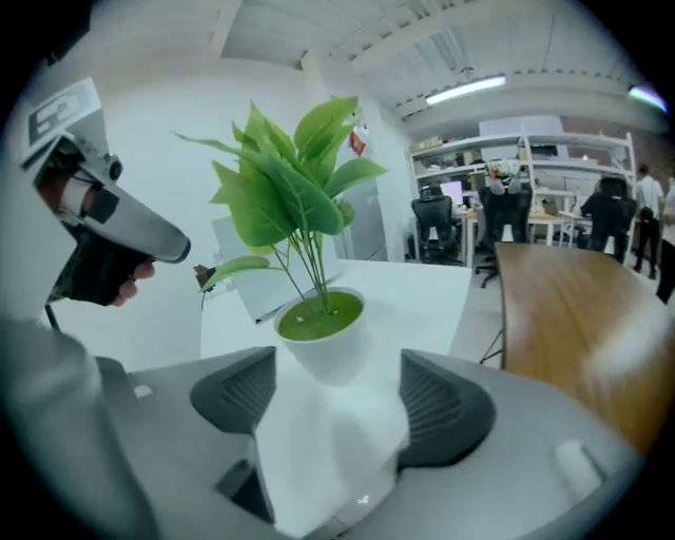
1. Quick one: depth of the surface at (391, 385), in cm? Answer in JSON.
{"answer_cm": 15.7}
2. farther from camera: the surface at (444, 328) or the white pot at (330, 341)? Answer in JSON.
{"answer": "surface at (444, 328)"}
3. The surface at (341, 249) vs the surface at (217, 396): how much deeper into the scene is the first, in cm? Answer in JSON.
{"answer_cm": 77.4}
